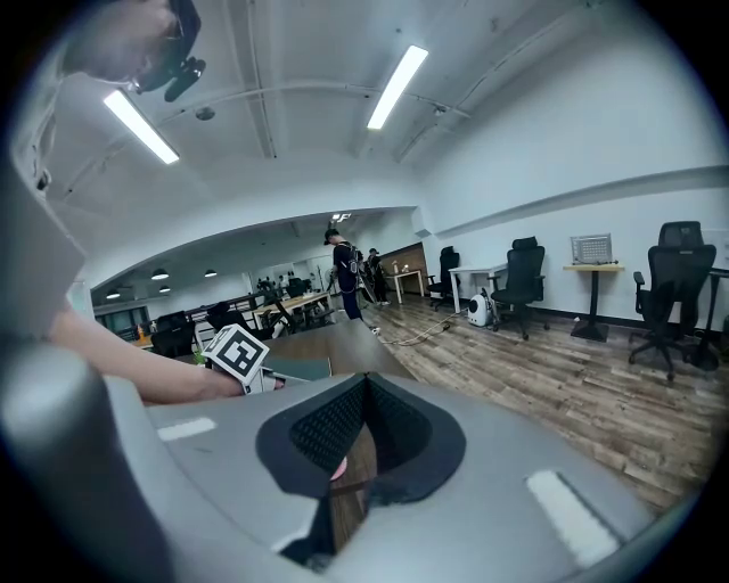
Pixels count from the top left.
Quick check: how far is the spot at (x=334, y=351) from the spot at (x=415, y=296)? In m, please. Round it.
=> approx 4.1 meters
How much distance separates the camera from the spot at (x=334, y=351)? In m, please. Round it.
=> The spot at (x=334, y=351) sits about 0.6 meters away.
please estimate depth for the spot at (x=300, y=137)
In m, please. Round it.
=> Its depth is about 2.2 meters.
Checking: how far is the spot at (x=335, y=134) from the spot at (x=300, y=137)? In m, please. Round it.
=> roughly 0.6 meters
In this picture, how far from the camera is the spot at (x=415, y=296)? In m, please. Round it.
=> It's about 4.4 meters away.
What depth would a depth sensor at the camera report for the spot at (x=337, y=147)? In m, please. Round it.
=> Estimated at 2.6 meters.
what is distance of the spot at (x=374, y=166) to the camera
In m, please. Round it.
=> Roughly 2.9 meters from the viewpoint.
